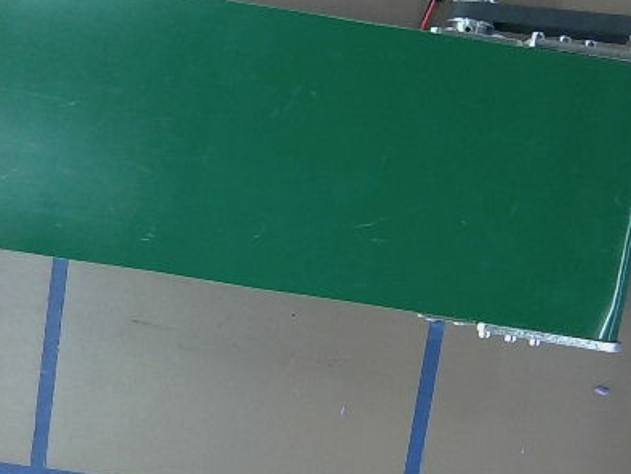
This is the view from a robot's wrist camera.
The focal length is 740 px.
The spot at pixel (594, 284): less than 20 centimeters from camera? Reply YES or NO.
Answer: NO
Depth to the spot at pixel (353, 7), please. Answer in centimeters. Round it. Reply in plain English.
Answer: In this image, the depth of the spot at pixel (353, 7) is roughly 46 centimeters.
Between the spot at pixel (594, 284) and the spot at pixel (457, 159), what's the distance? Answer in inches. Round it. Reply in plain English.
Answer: The actual distance between the spot at pixel (594, 284) and the spot at pixel (457, 159) is close to 4 inches.
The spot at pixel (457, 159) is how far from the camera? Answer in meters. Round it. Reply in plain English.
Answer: The spot at pixel (457, 159) is at a depth of 0.40 meters.
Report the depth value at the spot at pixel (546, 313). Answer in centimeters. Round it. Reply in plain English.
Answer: The spot at pixel (546, 313) is at a depth of 41 centimeters.
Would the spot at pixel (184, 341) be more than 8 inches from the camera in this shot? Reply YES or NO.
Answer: YES
